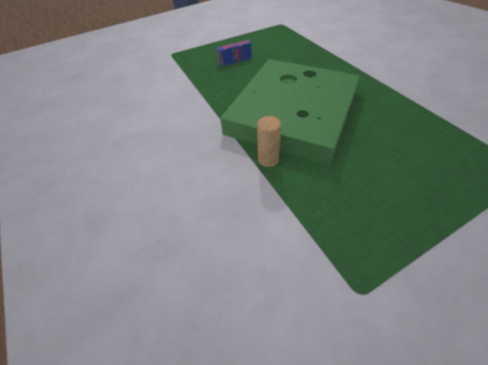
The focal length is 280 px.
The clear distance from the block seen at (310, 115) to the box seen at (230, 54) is 74 mm.
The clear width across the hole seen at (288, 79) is 29 mm.
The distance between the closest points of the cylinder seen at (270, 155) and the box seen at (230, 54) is 260 mm.
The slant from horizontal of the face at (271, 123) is 0 deg.
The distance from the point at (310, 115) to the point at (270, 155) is 91 mm.
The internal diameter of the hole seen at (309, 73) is 23 mm.
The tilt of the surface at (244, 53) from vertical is 0 deg.
